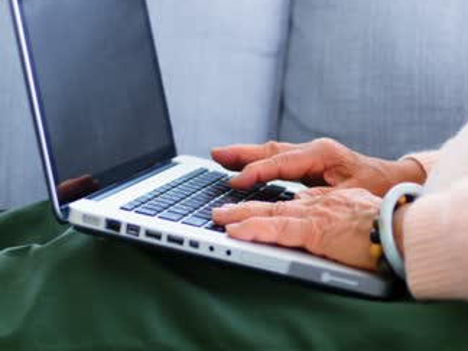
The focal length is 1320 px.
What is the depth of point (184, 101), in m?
1.334
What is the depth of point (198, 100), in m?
1.335
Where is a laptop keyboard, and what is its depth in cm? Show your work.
Position in the image: (200, 198)
Edges: (120, 207), (291, 192)
Apparent span = √((291 - 120)² + (207 - 192)²) = 172 px
Physical span ≈ 12.5 cm
Distance from the camera = focal length × physical span / apparent span = 1320 × 12.5 / 172 = 95.9 cm
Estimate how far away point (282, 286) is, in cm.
83.3
